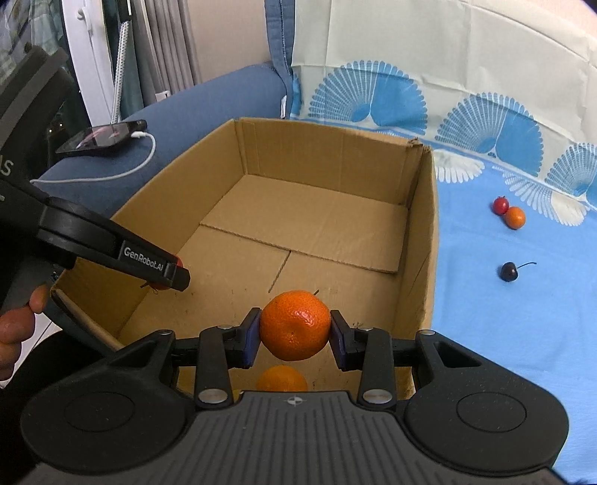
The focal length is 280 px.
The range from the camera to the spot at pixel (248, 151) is 41.5 cm.
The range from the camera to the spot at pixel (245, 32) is 70.9 cm.
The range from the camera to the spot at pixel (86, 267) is 20.6 cm.
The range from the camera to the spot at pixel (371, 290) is 28.8 cm.
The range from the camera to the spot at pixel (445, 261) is 34.2 cm.
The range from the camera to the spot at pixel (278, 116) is 57.3 cm.
